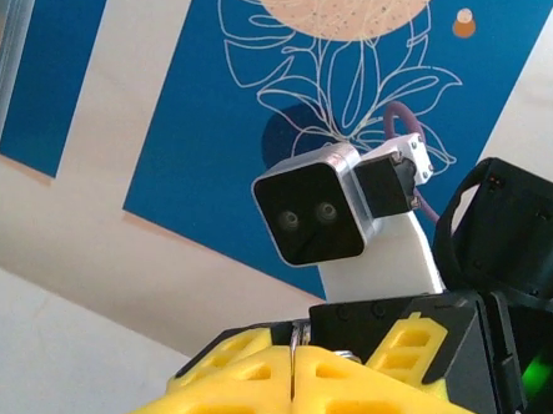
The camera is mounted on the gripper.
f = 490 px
[request] Camera-to-spot at pixel (232, 297) range?
[reply] 709 mm.
[request] Camera-to-spot at pixel (19, 25) range?
[reply] 669 mm.
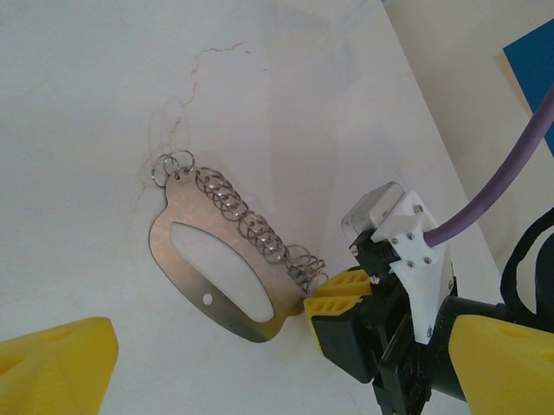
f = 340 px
[request] Camera-to-spot at pixel (0, 80) range?
[reply] 195 mm.
[request] Camera-to-spot at pixel (531, 210) range?
[reply] 588 mm.
